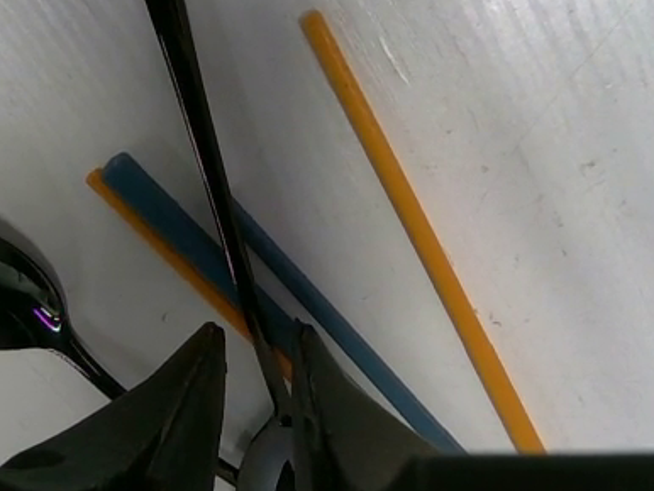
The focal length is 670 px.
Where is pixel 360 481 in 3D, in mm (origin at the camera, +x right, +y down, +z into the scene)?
(3, 22, 62)

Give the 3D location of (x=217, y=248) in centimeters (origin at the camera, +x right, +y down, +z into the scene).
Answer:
(-2.4, 0.1, 14.6)

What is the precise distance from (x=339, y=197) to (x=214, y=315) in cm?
4.2

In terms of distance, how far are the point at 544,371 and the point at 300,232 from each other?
0.07m

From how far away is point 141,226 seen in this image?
144 millimetres

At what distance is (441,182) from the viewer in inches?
5.47

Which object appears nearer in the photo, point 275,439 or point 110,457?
point 110,457

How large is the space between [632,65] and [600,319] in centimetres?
5.7

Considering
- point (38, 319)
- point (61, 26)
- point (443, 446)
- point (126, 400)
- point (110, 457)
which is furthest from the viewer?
point (443, 446)

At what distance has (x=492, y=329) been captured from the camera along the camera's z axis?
0.16 m

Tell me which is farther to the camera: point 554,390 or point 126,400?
point 554,390

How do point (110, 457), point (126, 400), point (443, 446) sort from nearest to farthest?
point (110, 457) < point (126, 400) < point (443, 446)

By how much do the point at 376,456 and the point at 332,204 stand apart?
0.07 meters

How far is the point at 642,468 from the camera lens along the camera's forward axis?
0.04 m

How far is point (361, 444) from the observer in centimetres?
8.1

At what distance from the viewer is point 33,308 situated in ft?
0.47

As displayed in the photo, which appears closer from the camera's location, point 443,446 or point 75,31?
point 75,31

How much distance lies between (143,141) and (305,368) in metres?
0.06

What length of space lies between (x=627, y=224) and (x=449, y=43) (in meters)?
0.06

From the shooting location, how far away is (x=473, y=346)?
15.8 centimetres

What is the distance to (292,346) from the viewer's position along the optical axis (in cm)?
15.5

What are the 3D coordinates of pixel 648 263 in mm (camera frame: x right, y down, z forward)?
(69, 4, 147)

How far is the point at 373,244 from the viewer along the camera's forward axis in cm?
14.6
